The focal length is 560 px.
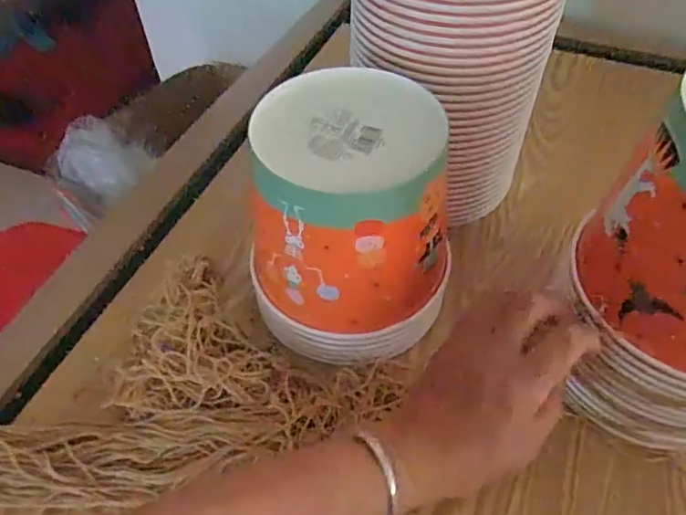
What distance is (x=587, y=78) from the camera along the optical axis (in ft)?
2.209

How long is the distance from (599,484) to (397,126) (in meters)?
0.282

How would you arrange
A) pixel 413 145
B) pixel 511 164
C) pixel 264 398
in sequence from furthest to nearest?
pixel 511 164, pixel 264 398, pixel 413 145

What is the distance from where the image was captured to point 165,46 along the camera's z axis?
1177 mm

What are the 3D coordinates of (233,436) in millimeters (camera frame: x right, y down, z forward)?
(-74, 121, 378)

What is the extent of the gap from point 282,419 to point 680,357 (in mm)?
249

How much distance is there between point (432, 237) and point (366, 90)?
0.367ft

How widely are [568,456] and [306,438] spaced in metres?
0.188

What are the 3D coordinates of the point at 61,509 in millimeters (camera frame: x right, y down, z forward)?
(-190, 170, 377)

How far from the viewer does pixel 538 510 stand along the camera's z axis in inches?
14.75

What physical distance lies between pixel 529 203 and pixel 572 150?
90 mm

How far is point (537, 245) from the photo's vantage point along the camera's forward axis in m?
0.508

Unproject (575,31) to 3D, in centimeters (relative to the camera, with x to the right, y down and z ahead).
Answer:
(32.9, -32.0, 79.1)

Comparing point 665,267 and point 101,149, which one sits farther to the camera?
point 101,149

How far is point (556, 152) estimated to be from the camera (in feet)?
1.926

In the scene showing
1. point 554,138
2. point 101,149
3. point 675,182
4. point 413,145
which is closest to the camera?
point 675,182

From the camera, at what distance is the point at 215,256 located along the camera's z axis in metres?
0.509

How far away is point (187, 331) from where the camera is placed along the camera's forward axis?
1.349 ft

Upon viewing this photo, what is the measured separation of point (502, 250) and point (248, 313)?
0.235 m

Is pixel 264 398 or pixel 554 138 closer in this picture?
pixel 264 398

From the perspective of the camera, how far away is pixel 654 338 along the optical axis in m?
0.329

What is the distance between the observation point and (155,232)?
53.2cm

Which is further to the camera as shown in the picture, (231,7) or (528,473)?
(231,7)
